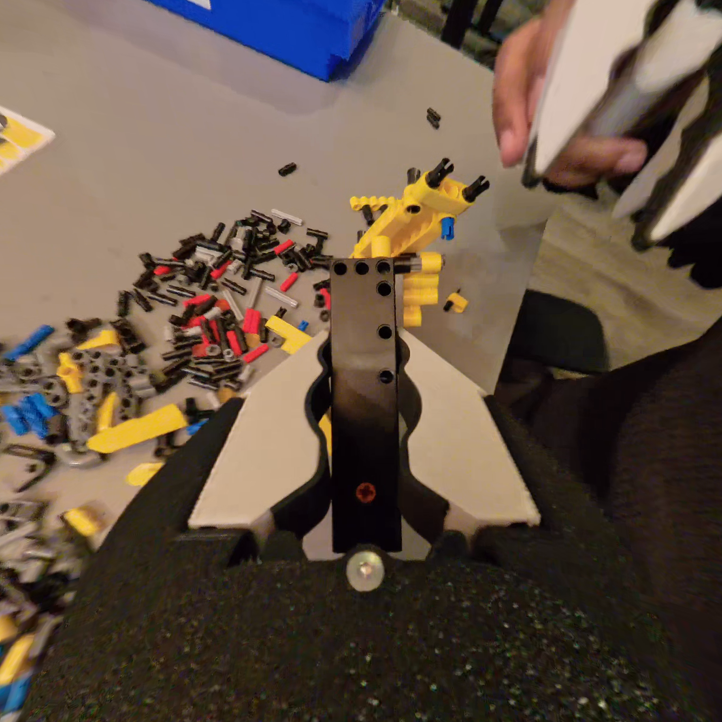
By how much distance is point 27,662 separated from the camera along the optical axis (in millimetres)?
131

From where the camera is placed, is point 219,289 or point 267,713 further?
point 219,289

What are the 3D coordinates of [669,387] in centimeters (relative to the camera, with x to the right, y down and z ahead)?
(19.4, 1.7, 20.1)

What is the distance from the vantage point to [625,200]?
142 millimetres

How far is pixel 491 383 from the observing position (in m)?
0.236

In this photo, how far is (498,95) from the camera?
151mm

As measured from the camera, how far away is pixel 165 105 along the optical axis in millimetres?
263

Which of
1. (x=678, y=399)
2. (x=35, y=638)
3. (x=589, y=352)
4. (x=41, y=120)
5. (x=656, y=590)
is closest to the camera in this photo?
(x=35, y=638)

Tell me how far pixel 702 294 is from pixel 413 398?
2.248m

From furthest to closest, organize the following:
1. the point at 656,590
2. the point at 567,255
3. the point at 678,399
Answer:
the point at 567,255, the point at 678,399, the point at 656,590

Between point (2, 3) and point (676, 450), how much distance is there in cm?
57.0

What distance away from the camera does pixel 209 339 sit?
0.633 feet

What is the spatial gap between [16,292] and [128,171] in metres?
0.110

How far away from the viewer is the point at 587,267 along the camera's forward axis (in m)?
1.454

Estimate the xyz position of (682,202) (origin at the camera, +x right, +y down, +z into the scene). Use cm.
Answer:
(9.2, -4.6, 9.2)

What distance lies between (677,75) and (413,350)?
15.9 cm

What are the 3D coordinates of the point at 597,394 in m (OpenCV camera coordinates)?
(0.188, 0.027, 0.256)

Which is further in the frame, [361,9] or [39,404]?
[361,9]

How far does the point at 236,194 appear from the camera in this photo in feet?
0.811

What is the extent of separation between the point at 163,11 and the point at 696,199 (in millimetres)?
443

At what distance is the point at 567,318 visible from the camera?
15.54 inches

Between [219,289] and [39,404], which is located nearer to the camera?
[39,404]

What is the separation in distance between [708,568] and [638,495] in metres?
0.043
